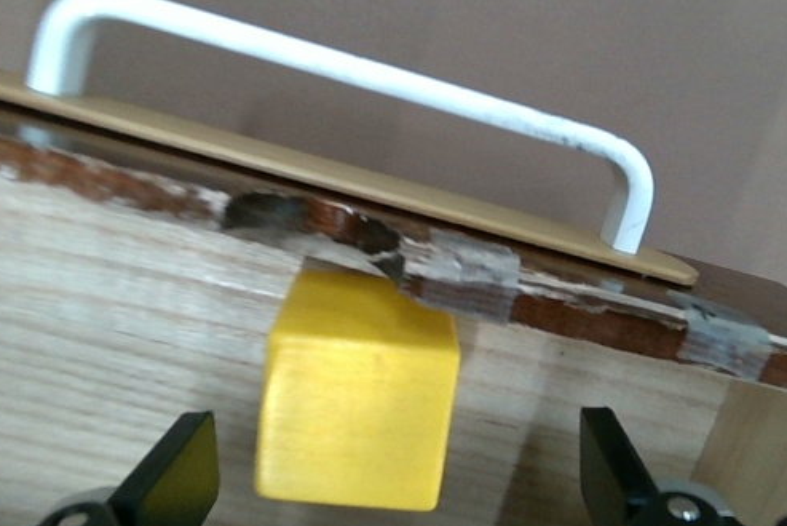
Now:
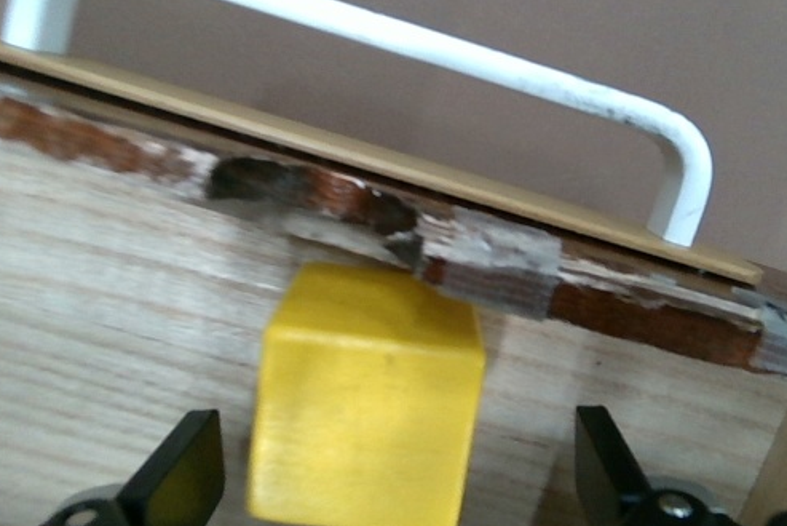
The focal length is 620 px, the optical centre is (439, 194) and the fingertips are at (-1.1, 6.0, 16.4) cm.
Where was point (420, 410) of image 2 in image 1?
[404, 401]
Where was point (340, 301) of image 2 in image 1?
[333, 307]
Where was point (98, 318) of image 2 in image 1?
[111, 325]
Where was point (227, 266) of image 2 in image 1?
[228, 275]
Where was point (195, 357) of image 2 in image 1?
[200, 357]
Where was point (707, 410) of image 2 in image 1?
[659, 391]
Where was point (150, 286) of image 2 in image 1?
[159, 295]
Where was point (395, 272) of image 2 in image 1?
[380, 280]
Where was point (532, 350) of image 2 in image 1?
[503, 344]
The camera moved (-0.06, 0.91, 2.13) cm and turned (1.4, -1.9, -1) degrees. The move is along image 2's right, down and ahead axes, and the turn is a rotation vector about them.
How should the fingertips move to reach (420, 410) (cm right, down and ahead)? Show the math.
Match in image 1: (404, 401)
Lens distortion: small
Corrected for the turn = (404, 401) rotated by (-1.4, 1.9, 1) degrees = (421, 417)
Disparity in y = 417 - 410 = 7 px, too small to triangulate
Estimated depth ≈ 13.5 cm
Right of the camera = (x - centre x) * depth / focal length = (420 - 439) * 13.5 / 620 = -0.4 cm
Down from the camera = (y - centre y) * depth / focal length = (410 - 194) * 13.5 / 620 = 4.7 cm
Offset = (right, down, depth) - fingertips = (-0.4, 4.7, 13.5) - (-1.1, 6.0, 16.4) = (0.7, -1.3, -2.9) cm
Would the fingertips close on that exact spot? maybe
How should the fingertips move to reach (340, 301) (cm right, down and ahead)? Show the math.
Match in image 1: (333, 307)
Lens distortion: small
Corrected for the turn = (333, 307) rotated by (-1.4, 1.9, 1) degrees = (352, 320)
Disparity in y = 320 - 301 = 19 px
Pixels from centre = 320 - 194 = 126 px
Depth = (focal length * move down - pixels from centre * move ahead) / disparity = (620 * 0.91 - 126 * 2.13) / 19 = (564.2 - 268.38) / 19 = 295.82 / 19 = 15.6 cm
Right of the camera = (x - centre x) * depth / focal length = (340 - 439) * 15.6 / 620 = -2.5 cm
Down from the camera = (y - centre y) * depth / focal length = (301 - 194) * 15.6 / 620 = 2.7 cm
Offset = (right, down, depth) - fingertips = (-2.5, 2.7, 15.6) - (-1.1, 6.0, 16.4) = (-1.4, -3.3, -0.8) cm
Would the fingertips close on that exact spot? no
